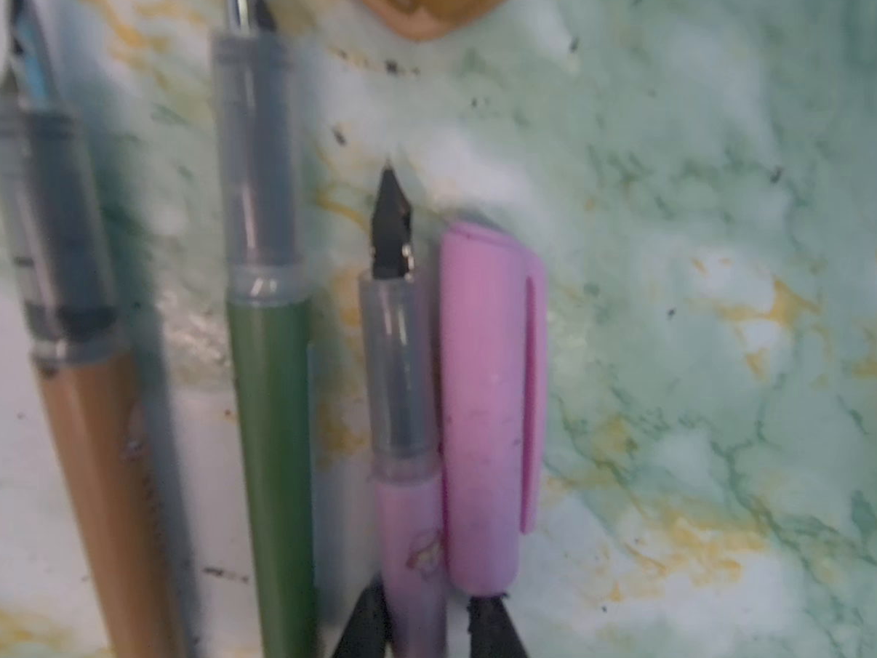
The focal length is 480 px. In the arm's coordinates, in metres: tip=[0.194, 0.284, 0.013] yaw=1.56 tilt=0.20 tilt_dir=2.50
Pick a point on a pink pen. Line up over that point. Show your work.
Pink pen: pixel (410, 527)
Going straight down, the gripper lands at: (420, 610)
Gap right in the picture ≈ -0.002 m
Gap up in the picture ≈ 0.024 m
Picture right, in the arm's axes = (cos(yaw), sin(yaw)) = (cos(1.56), sin(1.56)) = (0.011, 1.000)
Picture up, in the arm's axes = (-sin(yaw), cos(yaw)) = (-1.000, 0.011)
Move = gap right × picture right + gap up × picture up = -0.002 × (0.011, 1.000) + 0.024 × (-1.000, 0.011) = (-0.024, -0.002) m
New position = tip + move = (0.194, 0.284) + (-0.024, -0.002) = (0.170, 0.282) m
Distance to move = √((-0.024)² + (-0.002)²) = 0.024 m
Lined up before moving (within 0.02 m)? 0.024 ≥ 0.02, so no
